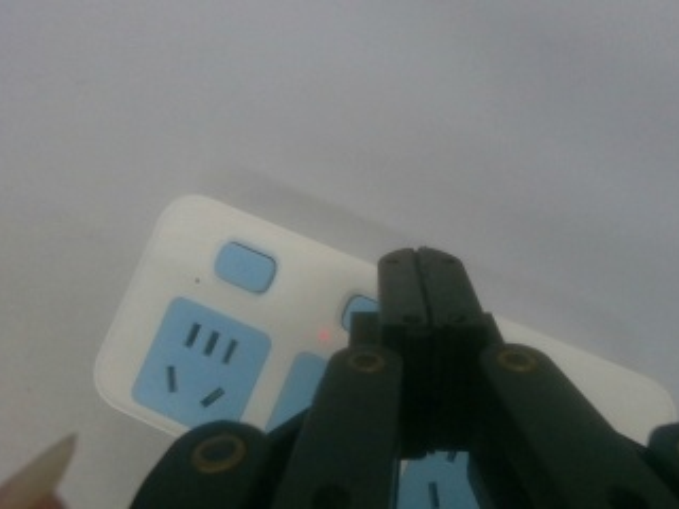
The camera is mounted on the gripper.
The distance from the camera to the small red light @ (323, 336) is 5.4 inches.
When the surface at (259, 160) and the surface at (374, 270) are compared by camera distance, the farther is the surface at (259, 160).
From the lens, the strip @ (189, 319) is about 5.6 inches away.
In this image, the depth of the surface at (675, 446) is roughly 2.0 inches.
